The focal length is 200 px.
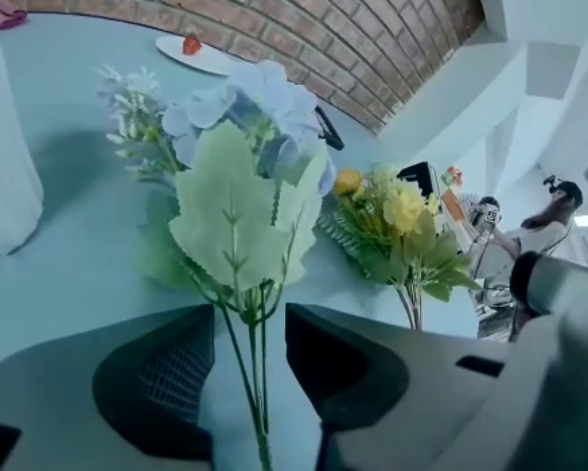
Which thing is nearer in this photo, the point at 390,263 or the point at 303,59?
the point at 390,263

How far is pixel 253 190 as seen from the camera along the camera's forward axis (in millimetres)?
77

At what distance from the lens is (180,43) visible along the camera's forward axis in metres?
0.23

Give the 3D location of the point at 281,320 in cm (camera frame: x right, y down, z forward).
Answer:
(-0.7, 6.0, 14.0)

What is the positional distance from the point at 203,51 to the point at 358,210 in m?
0.39

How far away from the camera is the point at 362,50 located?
453mm

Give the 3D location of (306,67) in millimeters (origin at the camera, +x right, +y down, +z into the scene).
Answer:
(55, -459, 457)

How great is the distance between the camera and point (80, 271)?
0.07 metres

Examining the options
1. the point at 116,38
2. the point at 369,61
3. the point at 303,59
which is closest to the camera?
the point at 116,38

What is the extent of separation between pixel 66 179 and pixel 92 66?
18.0 centimetres

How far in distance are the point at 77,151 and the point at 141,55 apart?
0.727 ft

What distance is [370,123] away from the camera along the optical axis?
757mm

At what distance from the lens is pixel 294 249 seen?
0.10 metres

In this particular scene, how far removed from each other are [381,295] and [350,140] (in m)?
0.39

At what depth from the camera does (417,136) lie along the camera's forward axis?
708 millimetres

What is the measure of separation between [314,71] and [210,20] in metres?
0.32

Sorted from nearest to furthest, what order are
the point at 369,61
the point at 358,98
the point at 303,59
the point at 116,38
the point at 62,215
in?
the point at 62,215 < the point at 116,38 < the point at 303,59 < the point at 369,61 < the point at 358,98

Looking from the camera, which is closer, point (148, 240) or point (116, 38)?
point (148, 240)

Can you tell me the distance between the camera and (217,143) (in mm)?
69

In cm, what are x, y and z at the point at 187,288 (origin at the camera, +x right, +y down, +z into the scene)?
(-6.5, 3.5, 11.5)

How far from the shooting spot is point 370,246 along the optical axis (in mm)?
209

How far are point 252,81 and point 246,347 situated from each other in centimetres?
14.6
